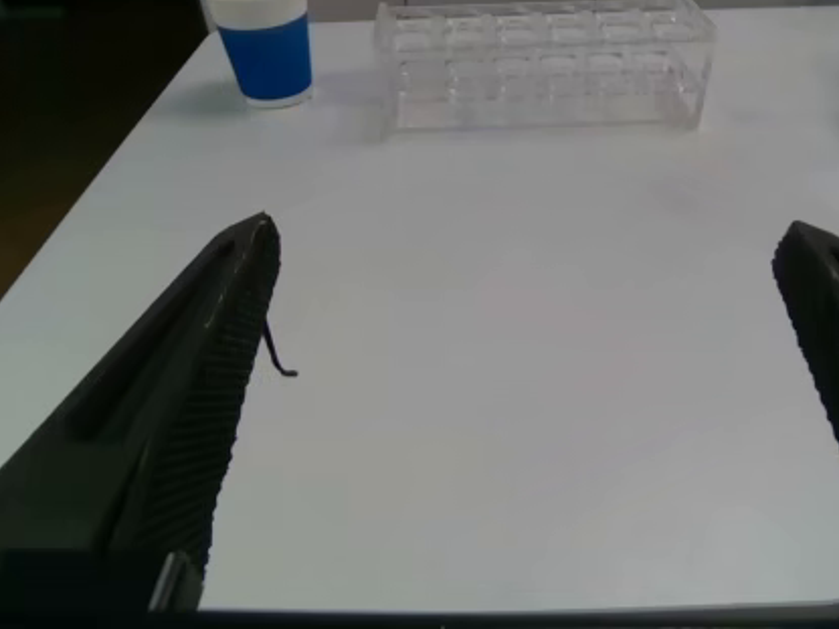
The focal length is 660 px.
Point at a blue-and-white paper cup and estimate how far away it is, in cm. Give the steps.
Position in the image: (259, 21)
Endpoints: (223, 40), (308, 35)
Span in the image = sqrt((308 - 223)**2 + (40 - 35)**2) = 85 px
Real span ~ 6.3 cm
Distance = focal length * real span / span in the image = 660 * 6.3 / 85 = 48.9 cm
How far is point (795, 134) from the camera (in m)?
0.474
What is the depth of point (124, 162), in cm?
47.1
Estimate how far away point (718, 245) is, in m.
0.381
